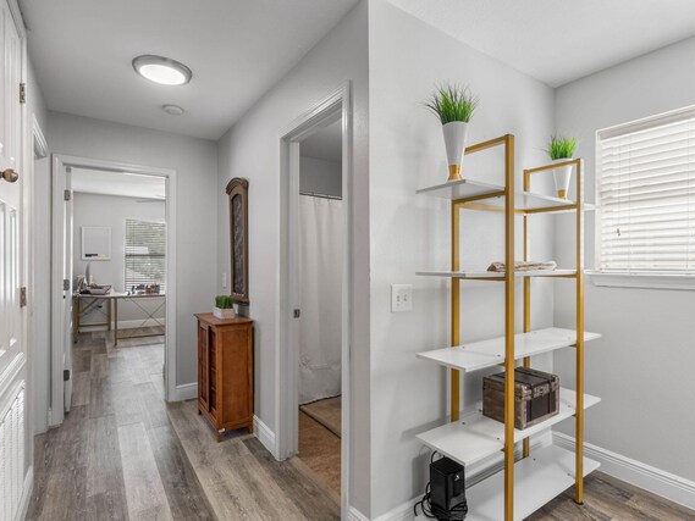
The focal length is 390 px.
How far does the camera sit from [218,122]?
334 centimetres

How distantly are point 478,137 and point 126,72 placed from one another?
7.34ft

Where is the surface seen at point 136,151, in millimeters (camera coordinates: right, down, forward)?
(-1864, -962, 3456)

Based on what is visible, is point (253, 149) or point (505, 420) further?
point (253, 149)

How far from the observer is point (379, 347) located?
1777mm

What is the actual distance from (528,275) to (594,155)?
121cm

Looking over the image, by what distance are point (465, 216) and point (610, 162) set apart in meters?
1.09

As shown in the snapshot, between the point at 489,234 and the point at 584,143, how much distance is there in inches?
37.9

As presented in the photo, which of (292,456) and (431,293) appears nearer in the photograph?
(431,293)

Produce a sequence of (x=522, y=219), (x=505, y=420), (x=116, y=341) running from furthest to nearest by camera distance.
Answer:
1. (x=116, y=341)
2. (x=522, y=219)
3. (x=505, y=420)

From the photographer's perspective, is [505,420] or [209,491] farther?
[209,491]

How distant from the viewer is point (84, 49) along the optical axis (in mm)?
2237

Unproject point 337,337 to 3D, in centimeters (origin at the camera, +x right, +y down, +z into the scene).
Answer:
(-9, 76, 380)

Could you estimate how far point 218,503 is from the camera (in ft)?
6.90

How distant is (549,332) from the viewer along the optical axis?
2333 mm

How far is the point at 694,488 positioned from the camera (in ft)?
6.54

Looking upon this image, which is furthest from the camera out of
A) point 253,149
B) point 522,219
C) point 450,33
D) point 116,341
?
point 116,341

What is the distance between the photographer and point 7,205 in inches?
65.4

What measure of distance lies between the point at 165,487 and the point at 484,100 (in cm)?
292

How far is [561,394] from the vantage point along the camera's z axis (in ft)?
7.52

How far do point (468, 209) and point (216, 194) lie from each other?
2617 mm

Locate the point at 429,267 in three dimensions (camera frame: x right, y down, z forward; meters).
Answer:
(0.42, 0.04, 1.96)

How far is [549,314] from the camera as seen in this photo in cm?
265
